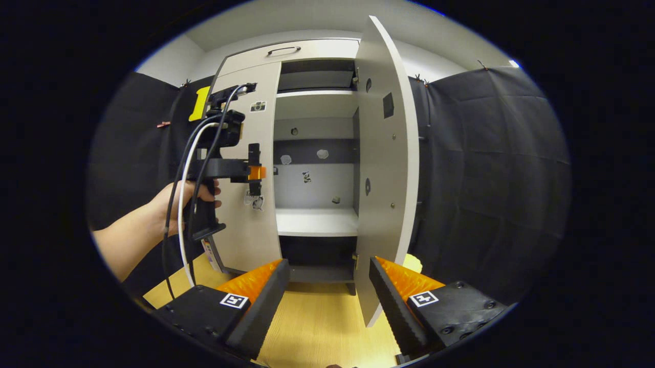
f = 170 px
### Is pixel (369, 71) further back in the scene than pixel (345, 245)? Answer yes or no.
no

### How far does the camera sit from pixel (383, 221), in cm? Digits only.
24.5

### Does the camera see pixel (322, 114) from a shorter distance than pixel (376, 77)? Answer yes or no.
no

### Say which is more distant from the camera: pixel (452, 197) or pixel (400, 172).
pixel (452, 197)

